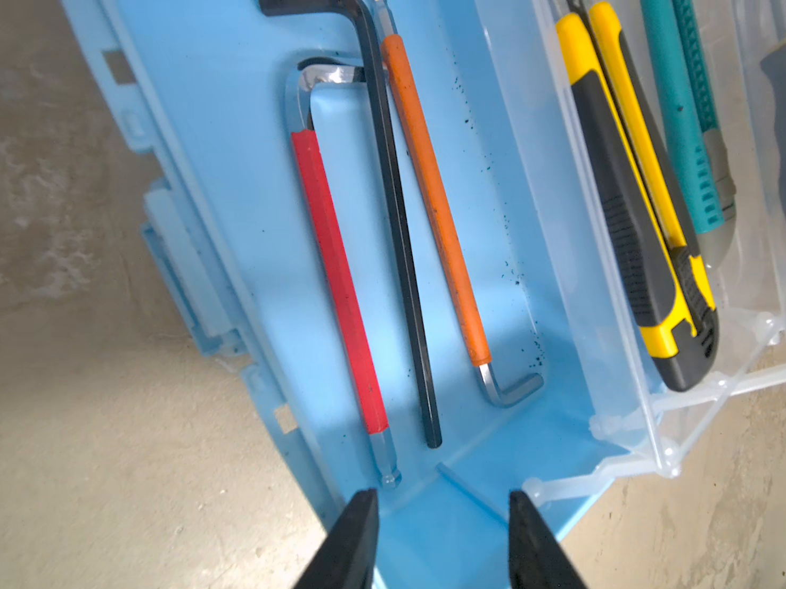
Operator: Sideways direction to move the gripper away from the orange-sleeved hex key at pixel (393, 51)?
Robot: Right
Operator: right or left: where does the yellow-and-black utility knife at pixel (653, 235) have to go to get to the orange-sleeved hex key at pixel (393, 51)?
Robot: Left
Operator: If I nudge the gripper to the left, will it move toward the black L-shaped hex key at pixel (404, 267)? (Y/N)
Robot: Y
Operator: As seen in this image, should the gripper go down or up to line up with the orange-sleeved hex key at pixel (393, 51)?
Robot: Up
